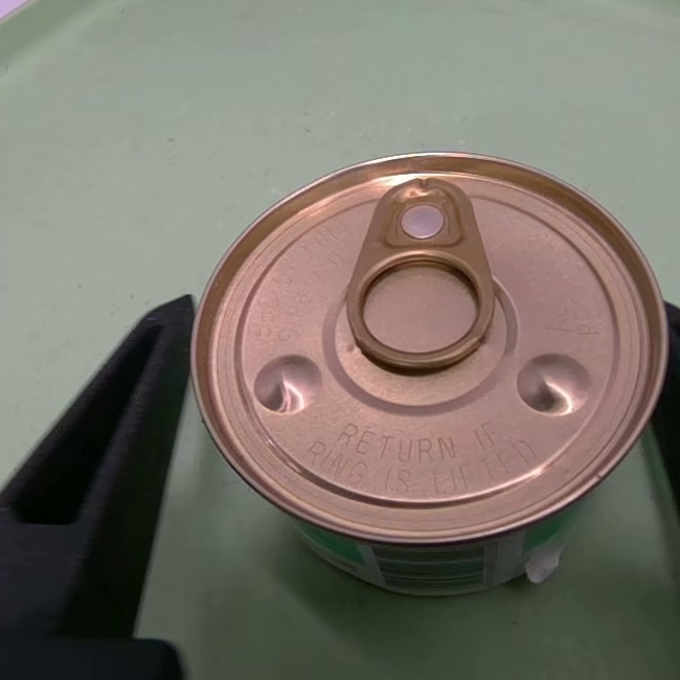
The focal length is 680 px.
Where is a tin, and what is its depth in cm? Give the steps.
Location: (429, 352)
Edges: (240, 237), (607, 474)
Size in pixels = √((607 − 240)² + (474 − 237)²) = 437 px
Real size ≈ 6.5 cm
Distance = focal length × real size / size in pixels = 680 × 6.5 / 437 = 10.1 cm
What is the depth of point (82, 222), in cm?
17.4
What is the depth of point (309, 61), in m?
0.198
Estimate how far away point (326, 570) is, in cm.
11.5
